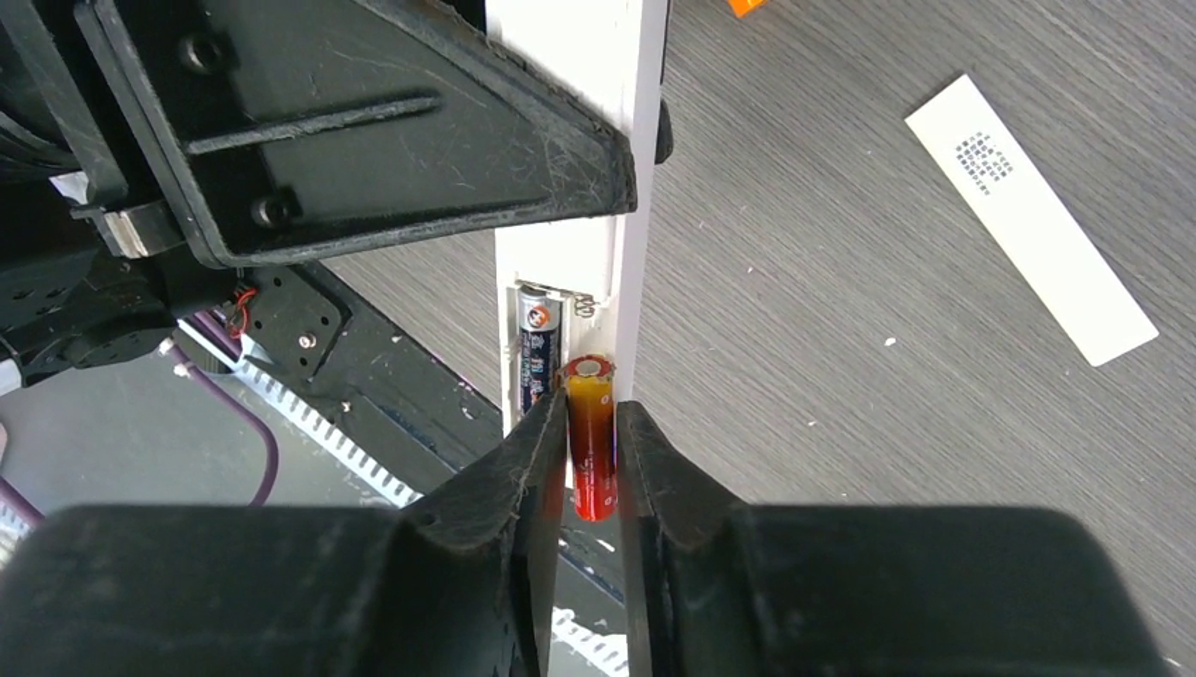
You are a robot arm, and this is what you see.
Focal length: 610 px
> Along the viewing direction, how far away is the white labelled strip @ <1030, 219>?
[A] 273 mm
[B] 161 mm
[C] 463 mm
A
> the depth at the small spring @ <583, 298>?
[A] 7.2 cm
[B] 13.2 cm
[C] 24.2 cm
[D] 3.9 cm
B
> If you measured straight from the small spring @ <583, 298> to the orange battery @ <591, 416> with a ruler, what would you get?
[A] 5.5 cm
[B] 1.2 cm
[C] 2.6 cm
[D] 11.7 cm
C
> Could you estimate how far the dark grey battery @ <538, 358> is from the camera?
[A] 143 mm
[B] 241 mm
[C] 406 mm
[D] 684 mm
A
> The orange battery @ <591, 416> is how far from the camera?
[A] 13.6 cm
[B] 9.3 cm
A
